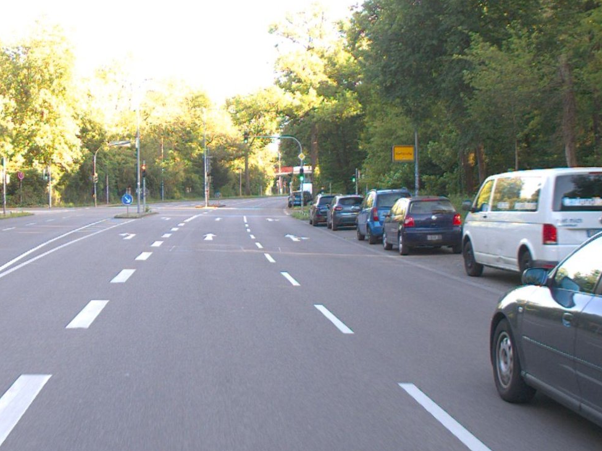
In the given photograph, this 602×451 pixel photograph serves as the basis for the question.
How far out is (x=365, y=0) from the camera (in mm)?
47771

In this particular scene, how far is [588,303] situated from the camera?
21.7ft

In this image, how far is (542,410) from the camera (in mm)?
7255

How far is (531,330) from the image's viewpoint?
759 centimetres

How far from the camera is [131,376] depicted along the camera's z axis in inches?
334

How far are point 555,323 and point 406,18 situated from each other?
38.5m

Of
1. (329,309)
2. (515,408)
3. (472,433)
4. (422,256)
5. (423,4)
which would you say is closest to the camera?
(472,433)

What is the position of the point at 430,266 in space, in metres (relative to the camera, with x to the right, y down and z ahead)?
(2.75, 0.84, 21.95)

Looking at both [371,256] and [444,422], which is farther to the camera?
[371,256]

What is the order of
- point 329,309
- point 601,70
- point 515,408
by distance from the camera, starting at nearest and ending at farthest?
point 515,408 → point 329,309 → point 601,70

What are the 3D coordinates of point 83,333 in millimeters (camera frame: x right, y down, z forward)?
(-2420, 1150, 10979)

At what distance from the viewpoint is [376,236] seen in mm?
31949

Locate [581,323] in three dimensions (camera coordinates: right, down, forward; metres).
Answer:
(1.77, 0.59, 6.58)

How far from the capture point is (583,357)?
6.50 meters

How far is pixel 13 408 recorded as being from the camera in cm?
703

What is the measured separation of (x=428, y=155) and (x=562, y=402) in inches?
1875

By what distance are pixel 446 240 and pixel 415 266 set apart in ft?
15.2

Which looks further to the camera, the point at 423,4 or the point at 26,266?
the point at 423,4

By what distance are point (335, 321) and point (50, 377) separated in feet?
16.0

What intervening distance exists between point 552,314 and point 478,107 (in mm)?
30272

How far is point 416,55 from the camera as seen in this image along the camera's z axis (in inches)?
1631

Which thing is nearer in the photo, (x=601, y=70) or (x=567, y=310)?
(x=567, y=310)

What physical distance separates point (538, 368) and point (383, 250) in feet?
68.9
